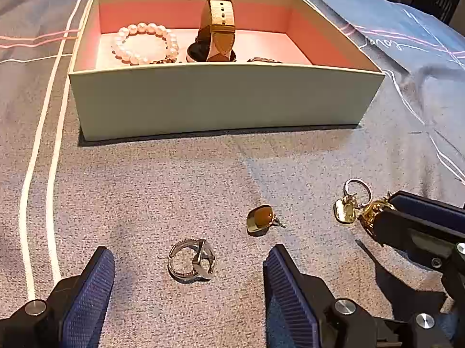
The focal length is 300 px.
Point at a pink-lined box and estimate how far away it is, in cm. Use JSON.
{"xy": [222, 101], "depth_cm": 15.9}
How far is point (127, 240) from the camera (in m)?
0.12
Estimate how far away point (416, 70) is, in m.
0.25
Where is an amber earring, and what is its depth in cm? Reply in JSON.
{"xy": [261, 219], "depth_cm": 13.1}
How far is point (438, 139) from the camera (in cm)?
20.2
